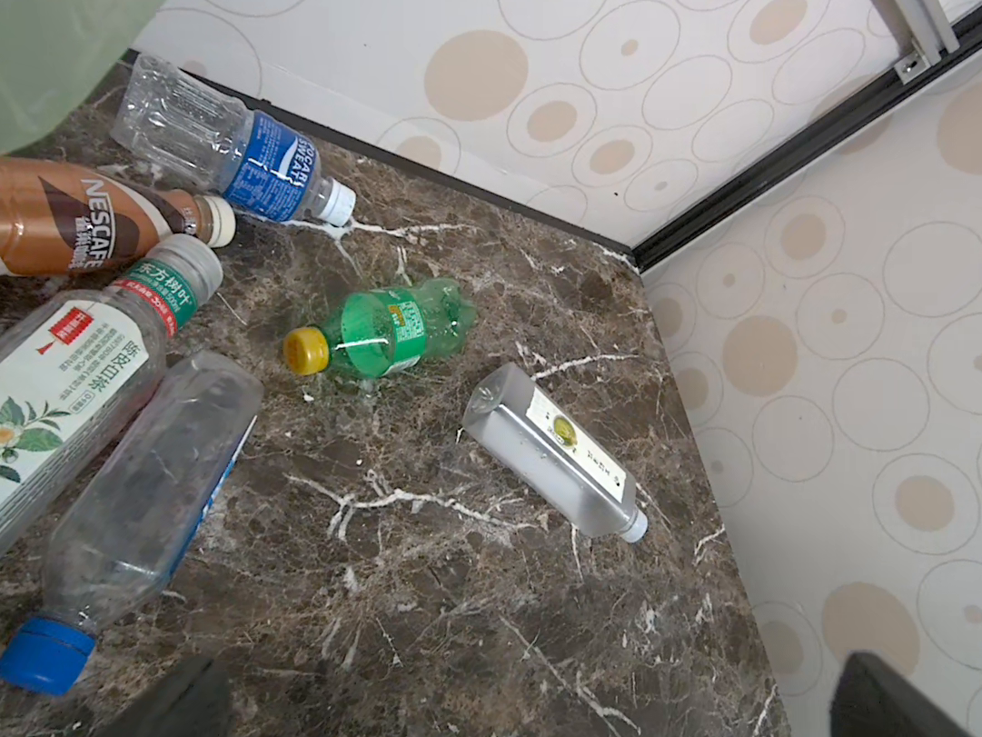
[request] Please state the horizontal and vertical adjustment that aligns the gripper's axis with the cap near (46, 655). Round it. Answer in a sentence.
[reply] Aligning the claw with the cap near (46, 655) in the tool frame takes 20 cm left and 14 cm down.
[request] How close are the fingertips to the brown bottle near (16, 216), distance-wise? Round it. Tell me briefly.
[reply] Estimated at 34 cm.
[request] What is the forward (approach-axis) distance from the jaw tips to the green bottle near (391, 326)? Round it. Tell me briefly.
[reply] Looks like 34 cm.
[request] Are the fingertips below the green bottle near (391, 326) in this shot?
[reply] Yes.
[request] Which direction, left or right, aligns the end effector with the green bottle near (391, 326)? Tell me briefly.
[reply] Easy: left.
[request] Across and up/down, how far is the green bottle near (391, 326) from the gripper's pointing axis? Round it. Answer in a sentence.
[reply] It's 9 cm left and 10 cm down in the gripper's frame.
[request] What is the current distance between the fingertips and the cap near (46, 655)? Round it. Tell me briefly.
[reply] Something like 27 cm.
